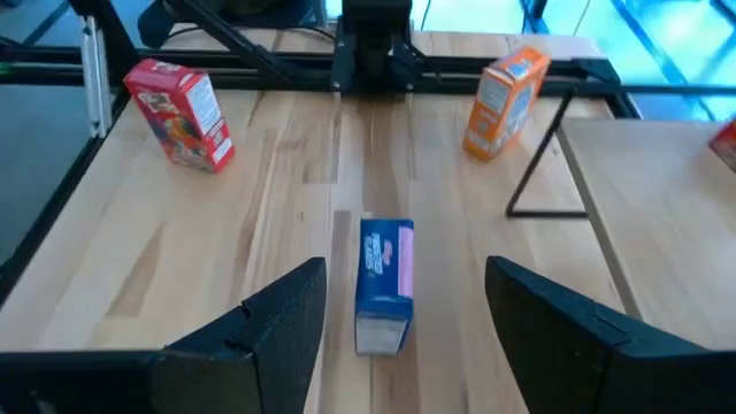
Length of the orange box at (x=512, y=78)? A rough figure will do.
138mm
Where along the depth axis is the orange box at (x=512, y=78), counting from the camera? A rough figure will do.
400mm
Identify whichever of the red box at (x=169, y=87) and the blue box at (x=384, y=292) lies farther from the camera.
the red box
